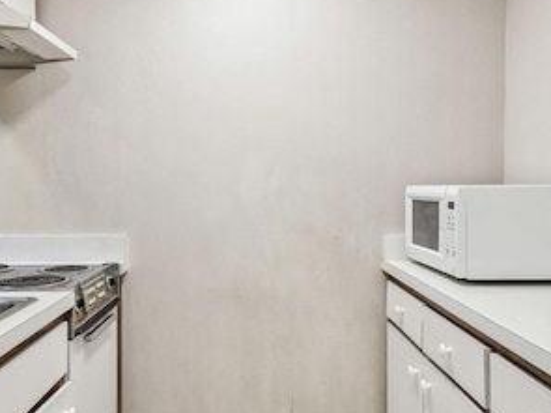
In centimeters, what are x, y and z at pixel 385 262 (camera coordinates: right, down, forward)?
(46, 22, 215)

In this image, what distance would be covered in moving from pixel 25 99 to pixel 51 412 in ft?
4.26

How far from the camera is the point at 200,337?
220cm

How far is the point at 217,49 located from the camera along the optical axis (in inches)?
81.9

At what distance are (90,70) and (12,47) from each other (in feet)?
1.05

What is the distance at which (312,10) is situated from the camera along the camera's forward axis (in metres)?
2.09

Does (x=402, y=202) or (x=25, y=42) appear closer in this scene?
(x=25, y=42)

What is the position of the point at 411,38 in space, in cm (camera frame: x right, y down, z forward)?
(59, -74, 212)

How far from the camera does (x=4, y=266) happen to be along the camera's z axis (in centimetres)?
202

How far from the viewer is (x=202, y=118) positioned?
2.10 metres

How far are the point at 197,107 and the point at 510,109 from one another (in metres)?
1.35

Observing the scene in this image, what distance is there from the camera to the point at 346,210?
2.18m

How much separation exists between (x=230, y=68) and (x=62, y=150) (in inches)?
32.1

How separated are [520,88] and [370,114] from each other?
2.00 feet

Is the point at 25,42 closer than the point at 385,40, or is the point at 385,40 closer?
the point at 25,42

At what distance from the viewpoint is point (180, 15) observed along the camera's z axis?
206 centimetres

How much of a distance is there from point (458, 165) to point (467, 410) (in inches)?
43.7

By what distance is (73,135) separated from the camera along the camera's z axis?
2.09m

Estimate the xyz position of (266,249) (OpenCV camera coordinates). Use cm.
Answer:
(-5, 18, 218)

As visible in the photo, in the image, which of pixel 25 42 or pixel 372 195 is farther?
pixel 372 195

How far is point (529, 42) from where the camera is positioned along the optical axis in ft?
6.51
